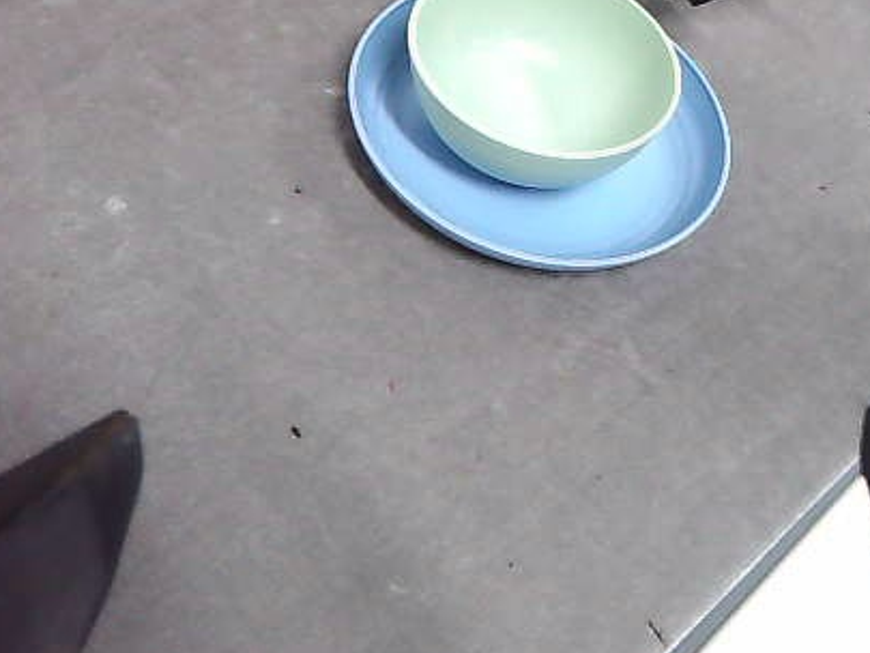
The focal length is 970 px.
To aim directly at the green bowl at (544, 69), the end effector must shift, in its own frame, down.
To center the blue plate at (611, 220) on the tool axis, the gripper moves 5.1 cm to the right and 10.7 cm down.
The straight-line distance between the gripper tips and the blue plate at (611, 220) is 36.0 cm.
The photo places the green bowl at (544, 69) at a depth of 52.9 cm.
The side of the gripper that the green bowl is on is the right.
